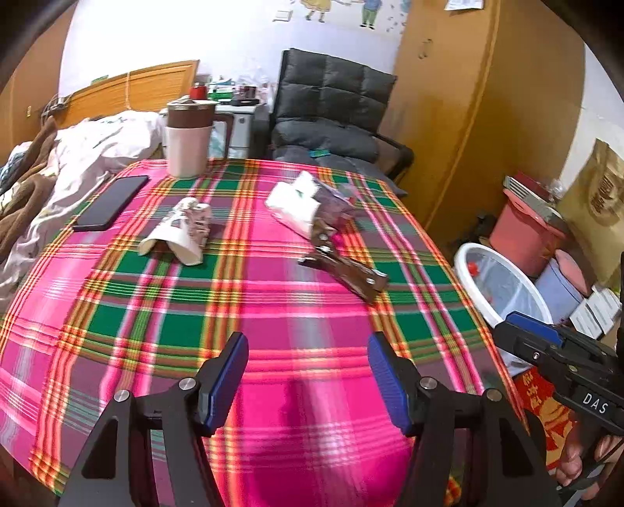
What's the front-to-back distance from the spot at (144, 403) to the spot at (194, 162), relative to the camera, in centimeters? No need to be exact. 27
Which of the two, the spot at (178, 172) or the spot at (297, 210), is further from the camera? spot at (178, 172)
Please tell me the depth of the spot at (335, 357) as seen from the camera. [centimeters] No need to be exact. 18
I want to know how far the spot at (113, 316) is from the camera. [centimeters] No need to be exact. 15
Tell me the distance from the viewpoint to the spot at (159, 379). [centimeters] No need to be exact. 13
